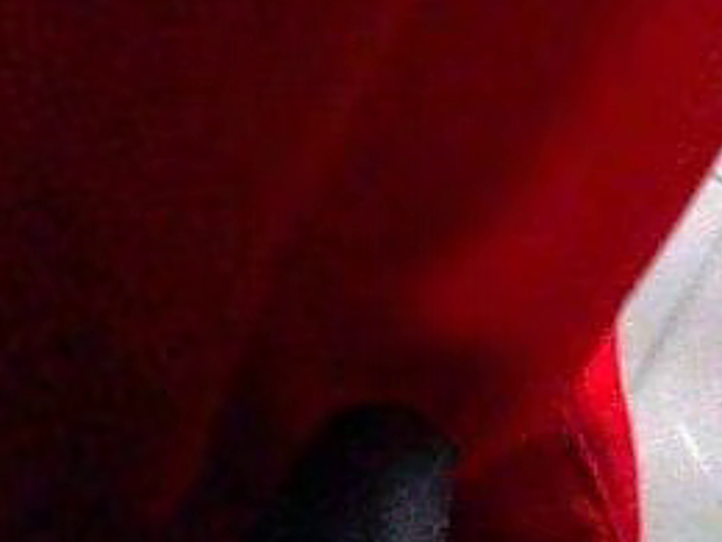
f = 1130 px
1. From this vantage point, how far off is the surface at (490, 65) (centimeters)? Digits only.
8.1
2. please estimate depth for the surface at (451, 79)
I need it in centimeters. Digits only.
8.2
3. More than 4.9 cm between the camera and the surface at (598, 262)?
Yes
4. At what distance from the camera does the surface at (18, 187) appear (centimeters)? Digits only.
8.1
